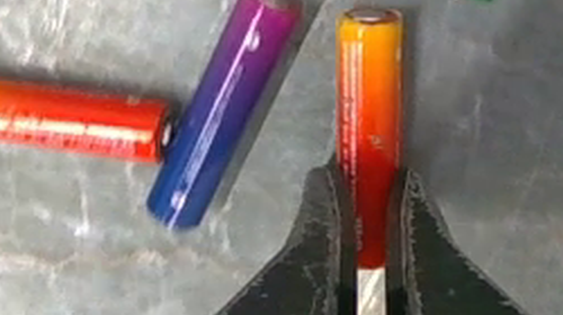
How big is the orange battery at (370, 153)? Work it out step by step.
True span ~ 4.3 cm
Edge pixels: (370, 10), (370, 268)
Span in the image = 268 - 10 = 258 px
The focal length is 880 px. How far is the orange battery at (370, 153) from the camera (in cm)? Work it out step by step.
Distance = focal length * true span / span in the image = 880 * 4.3 / 258 = 14.7 cm
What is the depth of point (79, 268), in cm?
16.3
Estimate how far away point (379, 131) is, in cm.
13.9
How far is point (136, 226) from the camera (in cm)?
16.0
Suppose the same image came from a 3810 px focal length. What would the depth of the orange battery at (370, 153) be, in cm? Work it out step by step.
Distance = focal length * true span / span in the image = 3810 * 4.3 / 258 = 63.5 cm
